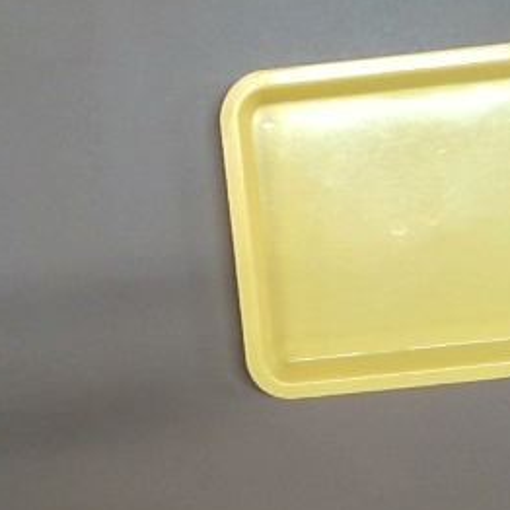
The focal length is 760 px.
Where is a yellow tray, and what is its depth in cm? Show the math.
Location: (442, 213)
Edges: (431, 53), (465, 380)
Span in pixels = sqrt((465 - 431)^2 + (380 - 53)^2) = 329 px
Physical span: about 26.3 cm
Depth = focal length * physical span / span in pixels = 760 * 26.3 / 329 = 60.8 cm
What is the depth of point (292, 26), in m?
0.59
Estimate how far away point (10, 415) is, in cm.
66.6
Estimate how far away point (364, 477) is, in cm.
67.3
